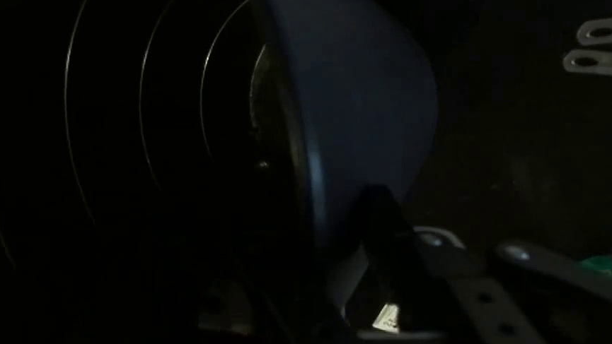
the point at x=470, y=95 camera range = 0.441 m
the point at x=574, y=244 → the point at x=591, y=59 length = 0.202 m
lens-to-point at x=591, y=59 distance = 0.413 m
distance camera to the point at x=564, y=157 = 0.471 m
depth at the point at x=574, y=244 = 0.535 m
camera-to-point at x=485, y=232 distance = 0.535 m
